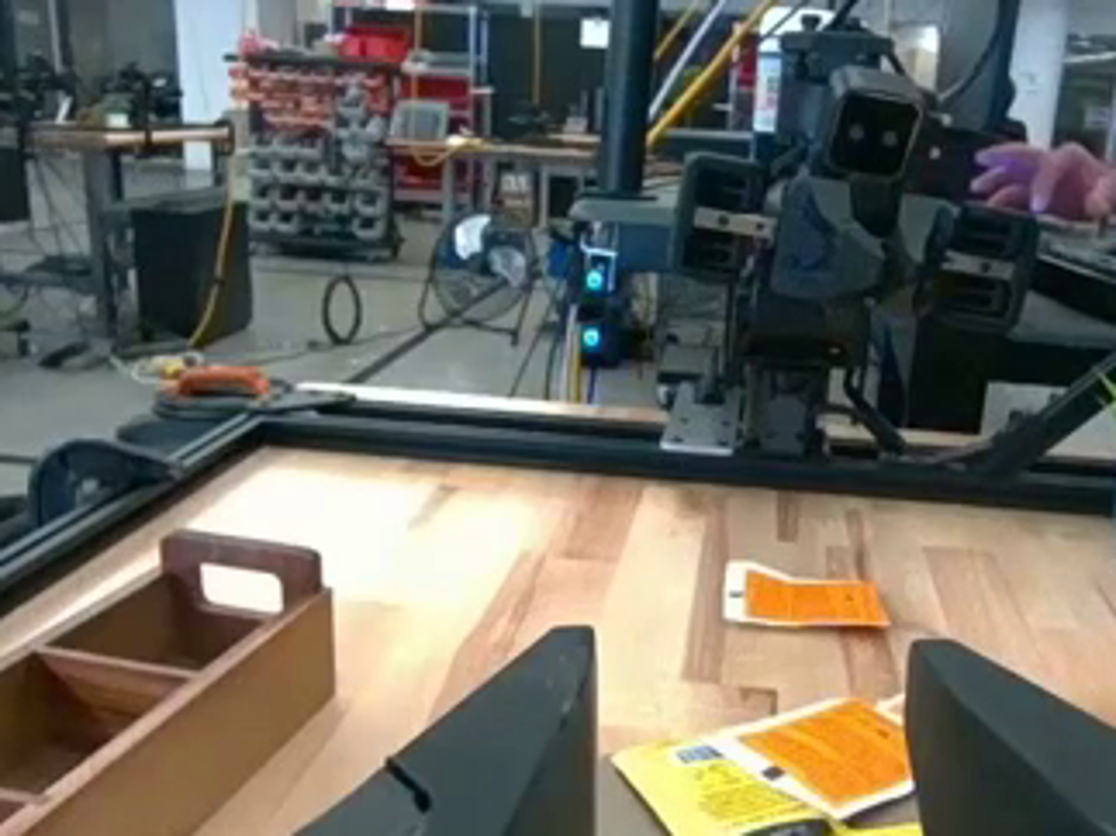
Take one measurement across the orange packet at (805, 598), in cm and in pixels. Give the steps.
Actual span ≈ 7.6 cm
Edges: (728, 591), (883, 606)
Span in pixels = sqrt((883 - 728)^2 + (606 - 591)^2) = 156 px
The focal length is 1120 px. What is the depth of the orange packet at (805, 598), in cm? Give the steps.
Distance from the camera = focal length * actual span / span in pixels = 1120 * 7.6 / 156 = 54.6 cm
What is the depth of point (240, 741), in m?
0.378
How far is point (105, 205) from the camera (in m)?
3.447
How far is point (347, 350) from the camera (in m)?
3.515
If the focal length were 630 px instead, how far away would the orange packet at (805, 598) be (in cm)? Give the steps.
Distance from the camera = focal length * actual span / span in pixels = 630 * 7.6 / 156 = 30.7 cm
